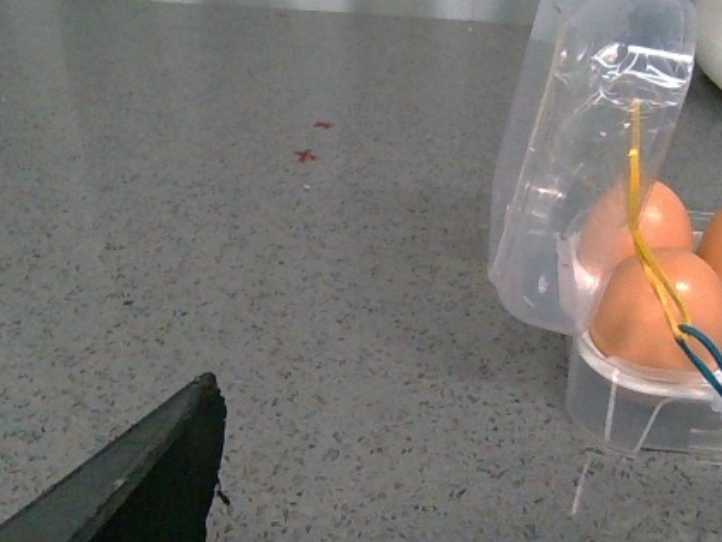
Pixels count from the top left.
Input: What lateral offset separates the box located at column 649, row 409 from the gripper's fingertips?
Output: Roughly 5.5 centimeters right.
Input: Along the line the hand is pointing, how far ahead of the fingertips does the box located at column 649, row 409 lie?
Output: About 8.0 centimeters.
